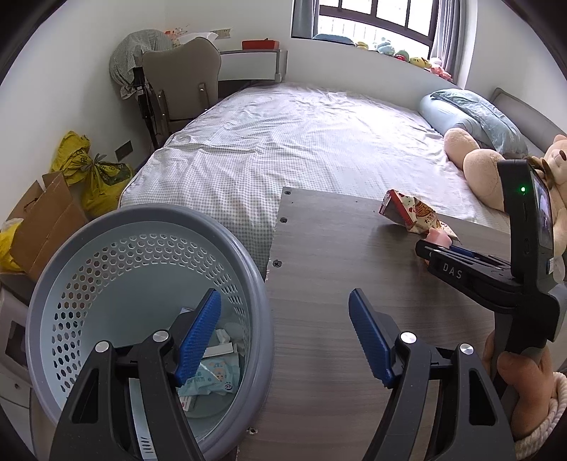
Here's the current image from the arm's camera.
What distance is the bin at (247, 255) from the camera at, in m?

0.179 meters from the camera.

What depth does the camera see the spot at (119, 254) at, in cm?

21.9 centimeters or so.

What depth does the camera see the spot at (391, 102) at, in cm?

128.6 centimeters.

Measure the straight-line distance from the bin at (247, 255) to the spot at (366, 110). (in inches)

I get 45.1 inches.

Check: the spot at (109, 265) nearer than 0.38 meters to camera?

yes

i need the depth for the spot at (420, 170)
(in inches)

About 21.7 inches from the camera.

